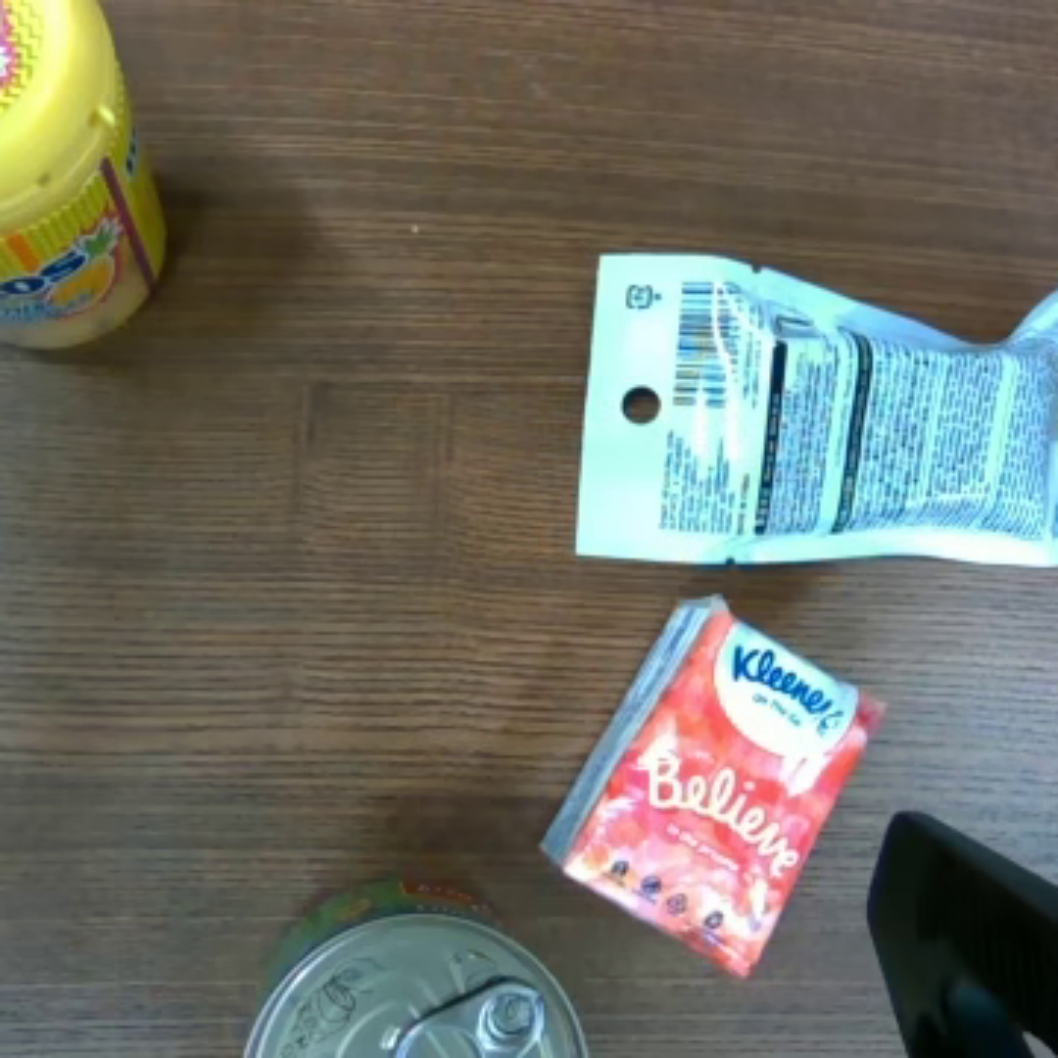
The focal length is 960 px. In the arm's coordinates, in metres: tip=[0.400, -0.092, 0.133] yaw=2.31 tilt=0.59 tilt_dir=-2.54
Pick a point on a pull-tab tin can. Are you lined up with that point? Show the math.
Pull-tab tin can: at (407, 983)
Spot straight below the gripper: (339, 738)
Offset right in the image ≈ 0.014 m
Offset up in the image ≈ -0.049 m
Image right, in the arm's axes = (cos(yaw), sin(yaw)) = (cos(2.31), sin(2.31)) = (-0.674, 0.739)
Image up, in the arm's axes = (-sin(yaw), cos(yaw)) = (-0.739, -0.674)
Move = offset right * image right + offset up * image up = 0.014 * (-0.674, 0.739) + (-0.049) * (-0.739, -0.674) = (0.027, 0.043) m
Goal = tip + move = (0.400, -0.092) + (0.027, 0.043) = (0.427, -0.049) m
Length of the move = sqrt(0.027^2 + 0.043^2) = 0.051 m
Lined up (within 0.02 m)? 0.051 >= 0.02, so no
